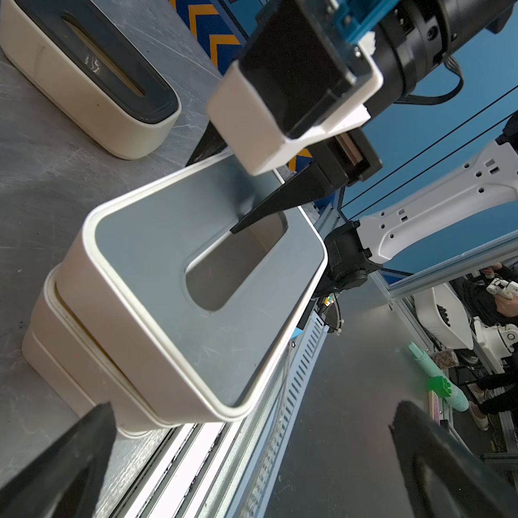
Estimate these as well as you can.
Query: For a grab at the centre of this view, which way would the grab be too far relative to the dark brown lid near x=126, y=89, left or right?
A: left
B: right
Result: B
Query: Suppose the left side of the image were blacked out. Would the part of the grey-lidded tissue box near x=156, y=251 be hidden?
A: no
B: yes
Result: B
